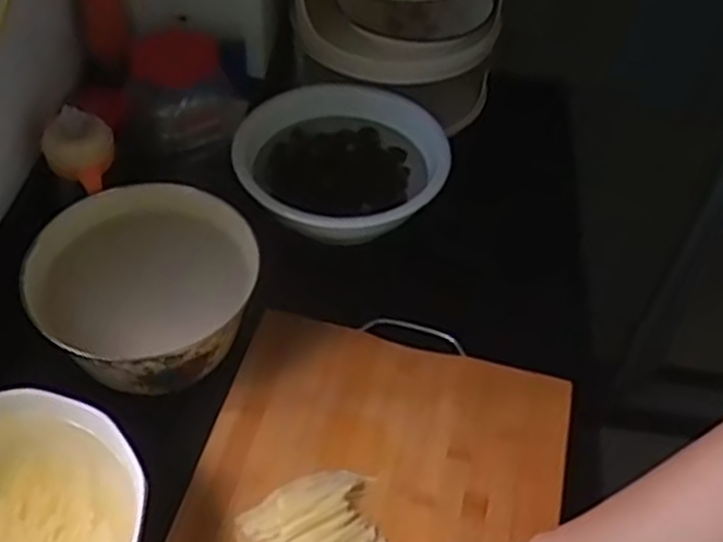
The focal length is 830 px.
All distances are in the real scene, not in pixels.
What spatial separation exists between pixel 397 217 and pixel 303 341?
17.2 centimetres

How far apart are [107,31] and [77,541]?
568 mm

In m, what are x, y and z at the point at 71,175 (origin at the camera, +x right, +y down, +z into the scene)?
(-0.280, -0.093, 0.781)

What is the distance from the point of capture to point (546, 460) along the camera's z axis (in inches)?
28.51

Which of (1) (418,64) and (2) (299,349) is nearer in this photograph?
(2) (299,349)

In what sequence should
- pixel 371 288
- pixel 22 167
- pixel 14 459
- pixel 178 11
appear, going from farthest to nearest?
pixel 371 288
pixel 178 11
pixel 22 167
pixel 14 459

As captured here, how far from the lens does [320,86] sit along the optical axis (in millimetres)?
950

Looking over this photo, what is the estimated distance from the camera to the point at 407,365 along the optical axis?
74.9 centimetres

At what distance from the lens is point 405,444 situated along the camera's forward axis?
0.70 m

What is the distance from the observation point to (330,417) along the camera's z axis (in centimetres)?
72.1

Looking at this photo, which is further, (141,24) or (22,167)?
(141,24)

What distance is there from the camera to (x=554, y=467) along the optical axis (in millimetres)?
722

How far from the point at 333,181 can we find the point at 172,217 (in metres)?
0.26

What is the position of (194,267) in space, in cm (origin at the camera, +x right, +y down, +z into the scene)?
(-15.3, -0.3, 75.0)

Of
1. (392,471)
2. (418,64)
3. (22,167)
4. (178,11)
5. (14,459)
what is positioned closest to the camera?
(14,459)

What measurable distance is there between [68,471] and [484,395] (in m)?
0.35

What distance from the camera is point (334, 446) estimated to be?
0.71m

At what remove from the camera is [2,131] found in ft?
2.44

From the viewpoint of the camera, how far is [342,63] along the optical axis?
94.8cm

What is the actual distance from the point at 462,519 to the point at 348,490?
0.306 feet

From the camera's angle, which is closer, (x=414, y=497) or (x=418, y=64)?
(x=414, y=497)

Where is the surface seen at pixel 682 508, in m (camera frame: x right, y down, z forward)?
(0.178, 0.132, 0.473)

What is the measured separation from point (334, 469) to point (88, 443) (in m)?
0.20
